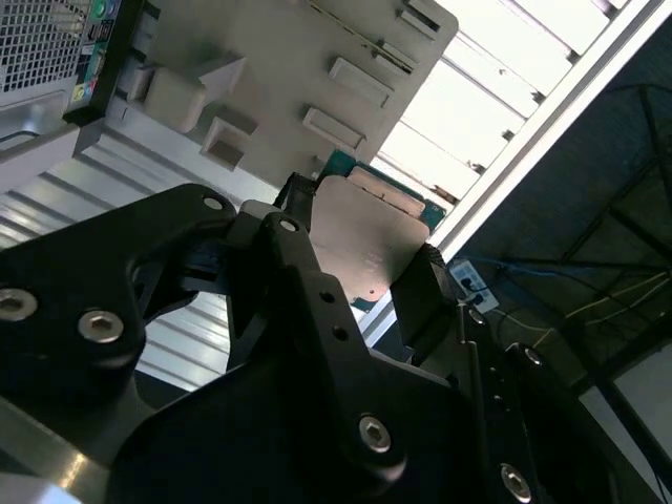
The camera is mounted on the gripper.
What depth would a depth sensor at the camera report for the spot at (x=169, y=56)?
approx. 355 mm
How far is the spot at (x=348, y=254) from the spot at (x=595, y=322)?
approx. 1646 mm
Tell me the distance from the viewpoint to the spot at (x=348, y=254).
approx. 153 mm
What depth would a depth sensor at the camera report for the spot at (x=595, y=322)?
approx. 1481 mm
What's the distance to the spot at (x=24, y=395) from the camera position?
approx. 54 mm
